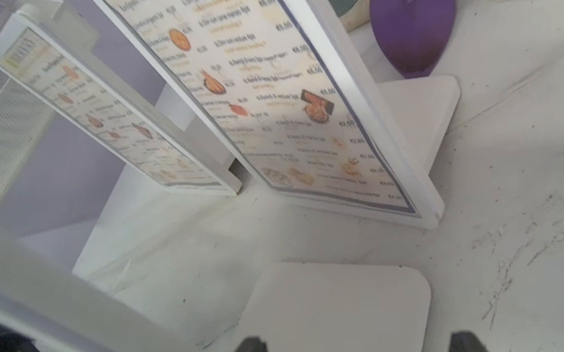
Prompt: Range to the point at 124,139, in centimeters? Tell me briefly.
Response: The point at 124,139 sits 43.0 centimeters from the camera.

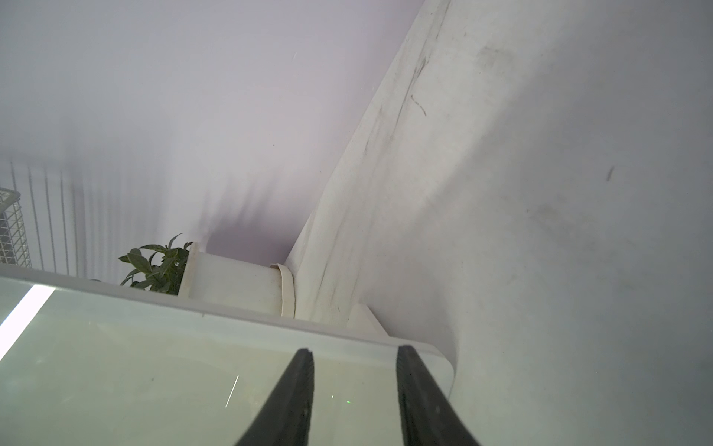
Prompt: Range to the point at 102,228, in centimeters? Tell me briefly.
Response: The point at 102,228 sits 36.7 centimeters from the camera.

